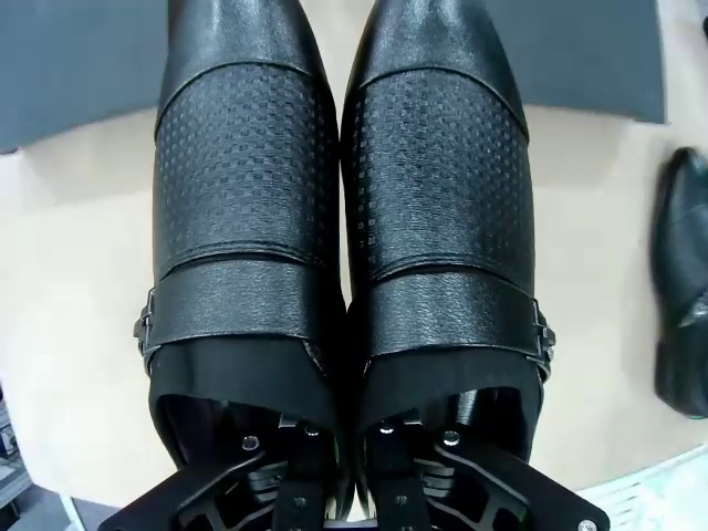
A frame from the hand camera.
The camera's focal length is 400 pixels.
How long would a straight line from the spot at (548,117) to the spot at (134,352) be?
A: 43 cm
B: 81 cm
C: 23 cm
D: 153 cm
Answer:
A: 43 cm
Does the spot at (548,117) sit beyond the 60 cm mark from the camera?
A: No
B: Yes
Answer:
A: No
The spot at (607,180) — depth?
A: 69 cm
B: 32 cm
Answer:
B: 32 cm
For this image, determine the depth of the spot at (65,454).
A: 33 cm
B: 16 cm
C: 69 cm
Answer:
A: 33 cm
How far is the spot at (65,454) located from the spot at (272,52)?
A: 96 cm
B: 45 cm
C: 21 cm
D: 203 cm
Answer:
B: 45 cm
ok so the spot at (272,52) and the spot at (134,352), which one is further away from the camera in this shot
A: the spot at (134,352)
B: the spot at (272,52)
Answer:
A: the spot at (134,352)
